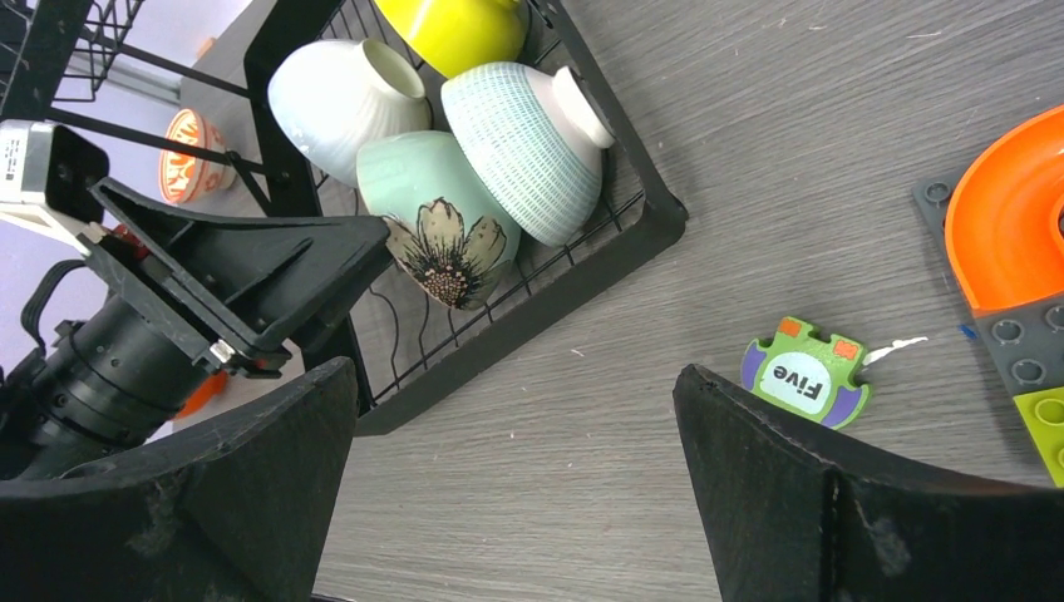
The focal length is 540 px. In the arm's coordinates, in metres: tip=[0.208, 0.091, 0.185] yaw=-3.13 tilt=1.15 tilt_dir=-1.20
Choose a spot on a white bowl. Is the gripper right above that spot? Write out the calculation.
White bowl: at (345, 93)
Where the gripper would land: (727, 380)
Gap right in the image ~ -0.195 m
Gap up in the image ~ 0.183 m
Image right, in the arm's axes = (cos(yaw), sin(yaw)) = (cos(-3.13), sin(-3.13)) = (-1.000, -0.012)
Image up, in the arm's axes = (-sin(yaw), cos(yaw)) = (0.012, -1.000)
Move = gap right * image right + gap up * image up = -0.195 * (-1.000, -0.012) + 0.183 * (0.012, -1.000) = (0.197, -0.181) m
Target = tip + move = (0.208, 0.091) + (0.197, -0.181) = (0.405, -0.090) m
Distance to move = sqrt(0.197**2 + (-0.181)**2) = 0.268 m
Lined up (within 0.02 m)? 0.268 >= 0.02, so no
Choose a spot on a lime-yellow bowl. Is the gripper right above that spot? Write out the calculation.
Lime-yellow bowl: at (463, 34)
Where the gripper would land: (727, 380)
Gap right in the image ~ -0.113 m
Gap up in the image ~ 0.202 m
Image right, in the arm's axes = (cos(yaw), sin(yaw)) = (cos(-3.13), sin(-3.13)) = (-1.000, -0.012)
Image up, in the arm's axes = (-sin(yaw), cos(yaw)) = (0.012, -1.000)
Move = gap right * image right + gap up * image up = -0.113 * (-1.000, -0.012) + 0.202 * (0.012, -1.000) = (0.115, -0.201) m
Target = tip + move = (0.208, 0.091) + (0.115, -0.201) = (0.323, -0.110) m
Distance to move = sqrt(0.115**2 + (-0.201)**2) = 0.232 m
Lined up (within 0.02 m)? 0.232 >= 0.02, so no
